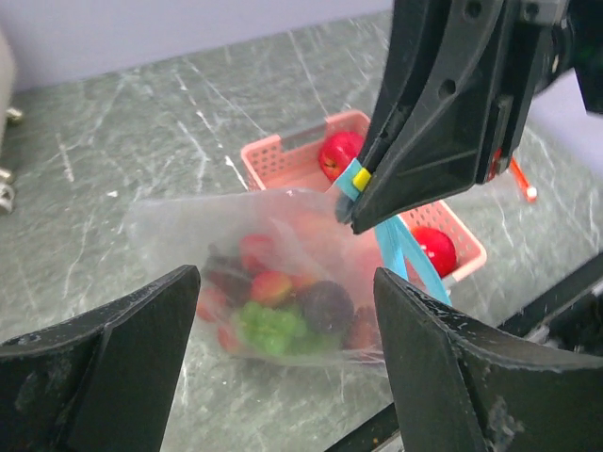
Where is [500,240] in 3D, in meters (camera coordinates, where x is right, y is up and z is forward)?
(0.316, -0.019, 0.579)

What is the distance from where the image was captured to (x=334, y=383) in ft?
1.44

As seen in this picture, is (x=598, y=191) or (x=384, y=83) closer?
(x=384, y=83)

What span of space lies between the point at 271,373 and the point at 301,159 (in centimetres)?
31.5

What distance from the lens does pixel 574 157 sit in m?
0.70

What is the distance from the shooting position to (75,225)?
50.3 cm

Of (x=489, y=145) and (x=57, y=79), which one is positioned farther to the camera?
(x=57, y=79)

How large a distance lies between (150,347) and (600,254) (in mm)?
726

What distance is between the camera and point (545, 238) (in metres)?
0.59

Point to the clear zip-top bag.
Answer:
[236, 235]

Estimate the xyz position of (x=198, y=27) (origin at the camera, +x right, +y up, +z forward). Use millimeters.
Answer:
(-193, 379, 690)

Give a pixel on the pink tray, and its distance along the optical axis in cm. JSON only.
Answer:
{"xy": [283, 155], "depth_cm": 54.9}

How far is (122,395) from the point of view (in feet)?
0.28

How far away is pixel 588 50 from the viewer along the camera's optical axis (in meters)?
0.20

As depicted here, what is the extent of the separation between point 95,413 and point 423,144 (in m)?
0.17

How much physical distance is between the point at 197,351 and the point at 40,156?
39.0 centimetres

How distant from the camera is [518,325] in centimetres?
52.1

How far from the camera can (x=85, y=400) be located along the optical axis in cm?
7.2

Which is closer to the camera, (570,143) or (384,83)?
(384,83)
